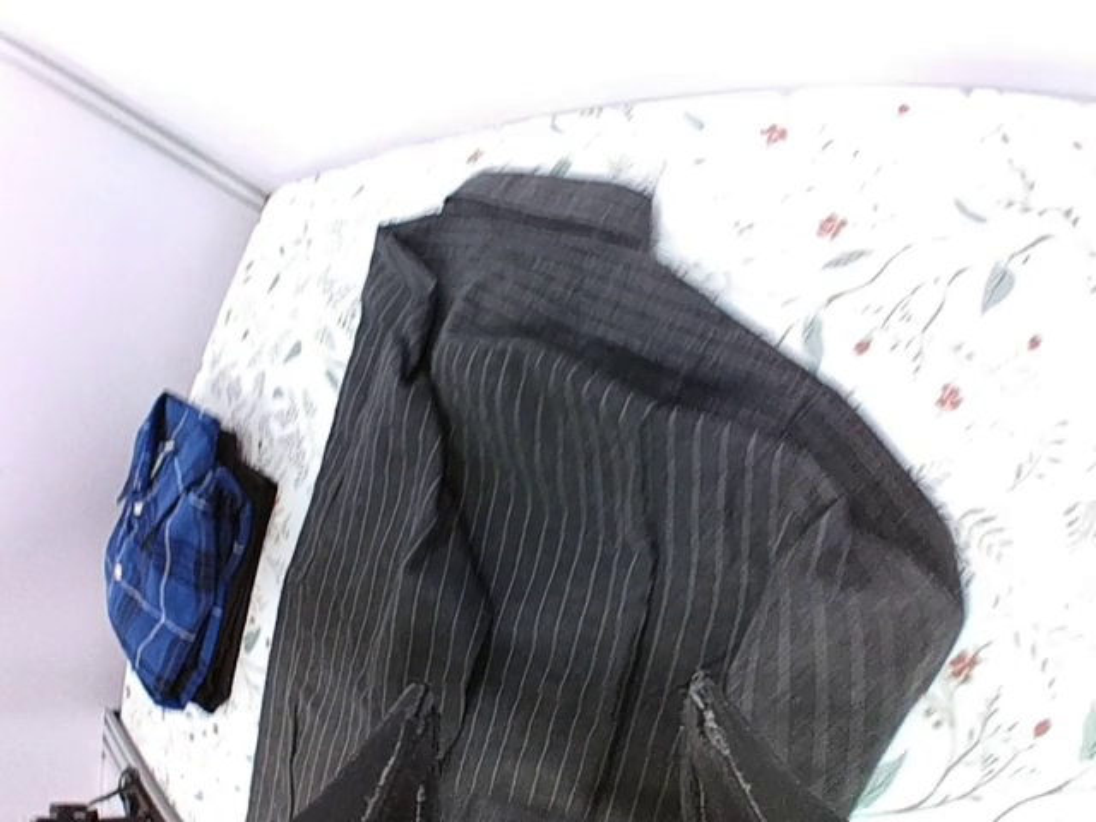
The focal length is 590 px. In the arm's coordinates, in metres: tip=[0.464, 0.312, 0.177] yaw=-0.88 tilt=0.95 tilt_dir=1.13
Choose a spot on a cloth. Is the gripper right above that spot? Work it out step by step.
Cloth: pixel (588, 500)
Going straight down, the gripper lands at: (750, 652)
Error right in the image ≈ -0.071 m
Error up in the image ≈ 0.076 m
Image right, in the arm's axes = (cos(yaw), sin(yaw)) = (cos(-0.88), sin(-0.88)) = (0.637, -0.771)
Image up, in the arm's axes = (-sin(yaw), cos(yaw)) = (0.771, 0.637)
Move = error right × image right + error up × image up = -0.071 × (0.637, -0.771) + 0.076 × (0.771, 0.637) = (0.013, 0.103) m
Target = tip + move = (0.464, 0.312) + (0.013, 0.103) = (0.477, 0.415) m
Length of the move = √(0.013² + 0.103²) = 0.104 m
Lined up (within 0.02 m)? 0.104 ≥ 0.02, so no
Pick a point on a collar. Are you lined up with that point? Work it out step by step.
Collar: pixel (610, 209)
Going straight down, the gripper lands at: (750, 652)
Error right in the image ≈ -0.045 m
Error up in the image ≈ 0.237 m
Image right, in the arm's axes = (cos(yaw), sin(yaw)) = (cos(-0.88), sin(-0.88)) = (0.637, -0.771)
Image up, in the arm's axes = (-sin(yaw), cos(yaw)) = (0.771, 0.637)
Move = error right × image right + error up × image up = -0.045 × (0.637, -0.771) + 0.237 × (0.771, 0.637) = (0.154, 0.186) m
Target = tip + move = (0.464, 0.312) + (0.154, 0.186) = (0.618, 0.498) m
Length of the move = √(0.154² + 0.186²) = 0.241 m
Lined up (within 0.02 m)? 0.241 ≥ 0.02, so no
